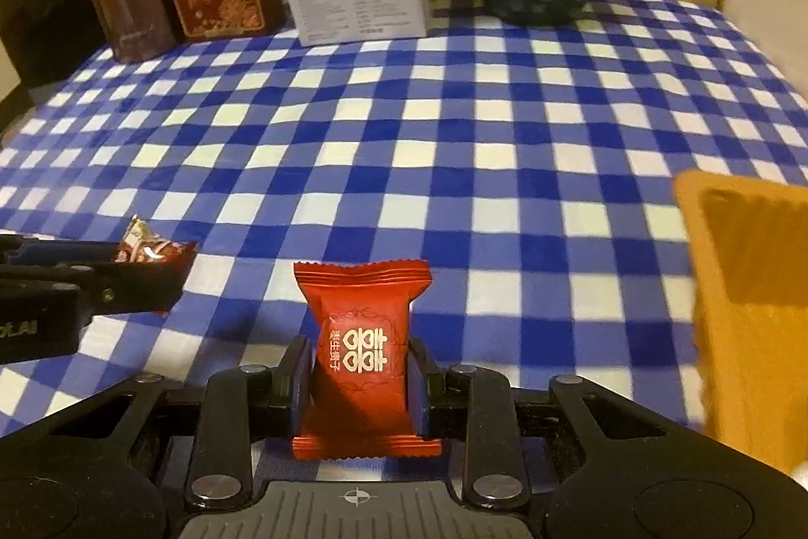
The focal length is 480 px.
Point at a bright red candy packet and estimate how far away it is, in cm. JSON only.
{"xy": [355, 416], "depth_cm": 12.4}
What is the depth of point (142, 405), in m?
0.076
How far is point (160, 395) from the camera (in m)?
0.081
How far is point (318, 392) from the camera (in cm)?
12.6
